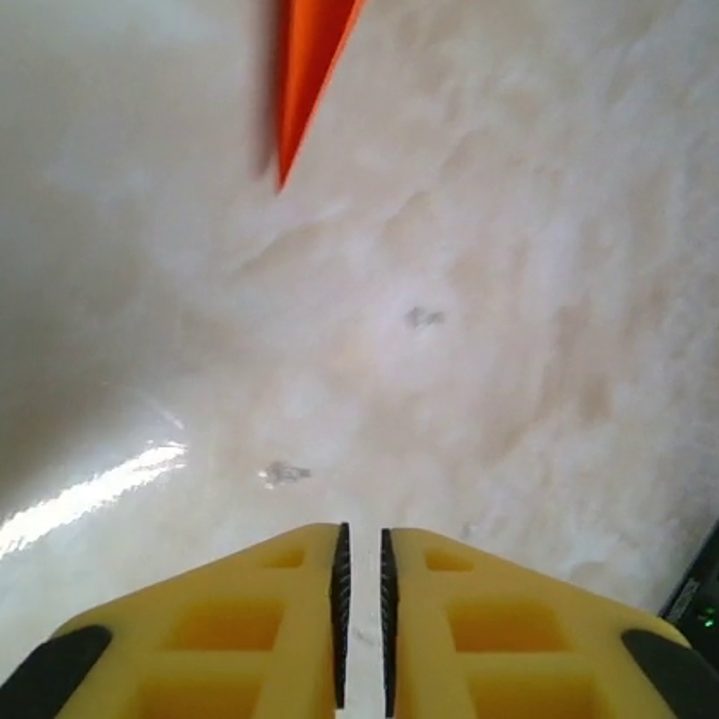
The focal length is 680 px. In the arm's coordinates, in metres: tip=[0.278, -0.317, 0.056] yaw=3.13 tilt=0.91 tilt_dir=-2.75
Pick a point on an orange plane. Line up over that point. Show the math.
Orange plane: pixel (324, 14)
Where the gripper would land: (183, 479)
Gap right in the image ~ 0.028 m
Gap up in the image ~ 0.084 m
Image right, in the arm's axes = (cos(yaw), sin(yaw)) = (cos(3.13), sin(3.13)) = (-1.000, 0.012)
Image up, in the arm's axes = (-sin(yaw), cos(yaw)) = (-0.012, -1.000)
Move = gap right * image right + gap up * image up = 0.028 * (-1.000, 0.012) + 0.084 * (-0.012, -1.000) = (-0.029, -0.084) m
New position = tip + move = (0.278, -0.317) + (-0.029, -0.084) = (0.249, -0.401) m
Distance to move = sqrt((-0.029)**2 + (-0.084)**2) = 0.089 m
Already lined up (within 0.02 m)? 0.089 >= 0.02, so no
